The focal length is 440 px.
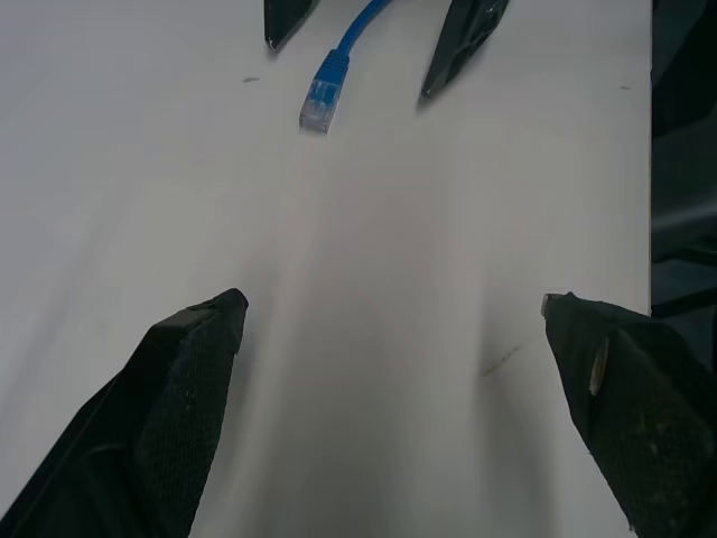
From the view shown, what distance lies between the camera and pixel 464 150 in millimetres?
169

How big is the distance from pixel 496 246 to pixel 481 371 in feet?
0.146

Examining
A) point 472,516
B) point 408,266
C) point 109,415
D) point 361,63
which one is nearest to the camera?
point 109,415

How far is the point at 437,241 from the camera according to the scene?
0.154 m

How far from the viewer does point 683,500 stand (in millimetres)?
59

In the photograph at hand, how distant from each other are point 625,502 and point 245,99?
18.1 cm

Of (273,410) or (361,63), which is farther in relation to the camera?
(361,63)

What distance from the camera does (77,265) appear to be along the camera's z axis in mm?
154

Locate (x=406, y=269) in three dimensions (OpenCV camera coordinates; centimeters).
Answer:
(1.6, -0.1, 15.0)

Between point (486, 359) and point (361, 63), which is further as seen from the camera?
point (361, 63)

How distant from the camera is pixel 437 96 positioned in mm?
180

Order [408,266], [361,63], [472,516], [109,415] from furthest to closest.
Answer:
[361,63] > [408,266] > [472,516] > [109,415]

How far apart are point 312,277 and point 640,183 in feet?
0.419

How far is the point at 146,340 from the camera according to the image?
2.88 inches

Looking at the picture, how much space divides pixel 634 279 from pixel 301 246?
11.5 cm

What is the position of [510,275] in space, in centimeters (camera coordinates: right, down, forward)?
(5.1, 0.1, 14.9)

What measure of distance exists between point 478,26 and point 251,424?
0.542ft

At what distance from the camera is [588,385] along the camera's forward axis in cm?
8.1

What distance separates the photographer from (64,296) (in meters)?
0.149

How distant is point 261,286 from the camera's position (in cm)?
14.8

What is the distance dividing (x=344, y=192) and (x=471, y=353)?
0.238ft

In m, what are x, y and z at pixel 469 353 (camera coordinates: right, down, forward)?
(0.035, 0.026, 0.138)
